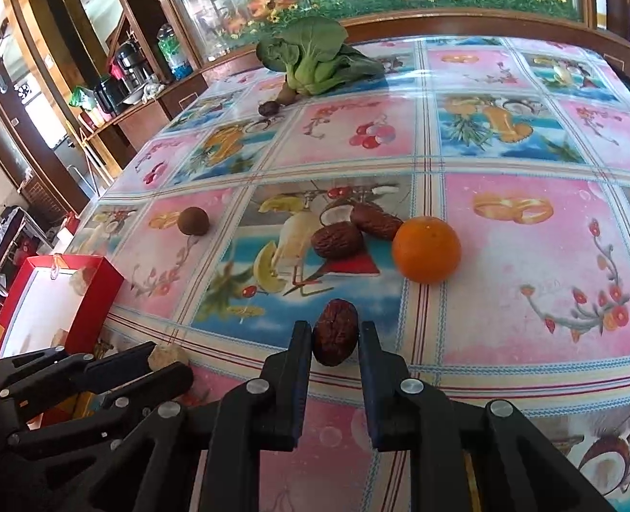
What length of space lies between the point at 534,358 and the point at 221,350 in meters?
0.158

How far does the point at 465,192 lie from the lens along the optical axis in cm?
16.6

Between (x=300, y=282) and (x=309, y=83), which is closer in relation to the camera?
(x=300, y=282)

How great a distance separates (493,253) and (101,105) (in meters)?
1.895

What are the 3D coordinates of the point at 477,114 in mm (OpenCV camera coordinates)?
(145, -128, 216)

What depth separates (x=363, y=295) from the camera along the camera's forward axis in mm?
148

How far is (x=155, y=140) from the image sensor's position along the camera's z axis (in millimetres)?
426

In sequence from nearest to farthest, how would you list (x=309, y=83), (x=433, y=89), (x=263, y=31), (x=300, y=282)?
1. (x=300, y=282)
2. (x=433, y=89)
3. (x=309, y=83)
4. (x=263, y=31)

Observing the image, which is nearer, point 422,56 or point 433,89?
point 433,89

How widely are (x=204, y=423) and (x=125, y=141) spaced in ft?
7.543

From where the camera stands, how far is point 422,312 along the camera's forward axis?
13.2 cm

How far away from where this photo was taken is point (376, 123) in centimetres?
24.7

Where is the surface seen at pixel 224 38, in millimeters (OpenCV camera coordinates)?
(-443, -1007, 1063)

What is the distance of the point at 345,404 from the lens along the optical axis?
0.117 m

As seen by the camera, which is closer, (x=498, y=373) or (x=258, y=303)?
(x=498, y=373)

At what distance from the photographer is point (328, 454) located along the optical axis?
0.105 m

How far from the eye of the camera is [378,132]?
0.779 ft

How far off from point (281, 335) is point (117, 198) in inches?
13.57

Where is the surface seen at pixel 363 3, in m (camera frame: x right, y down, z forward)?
(0.171, -1.002, 0.843)

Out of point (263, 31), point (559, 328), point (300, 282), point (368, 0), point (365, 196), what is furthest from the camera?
point (263, 31)

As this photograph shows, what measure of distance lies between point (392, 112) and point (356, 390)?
0.244 meters

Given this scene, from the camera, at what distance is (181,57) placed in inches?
42.85

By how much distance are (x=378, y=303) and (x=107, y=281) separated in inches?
8.73
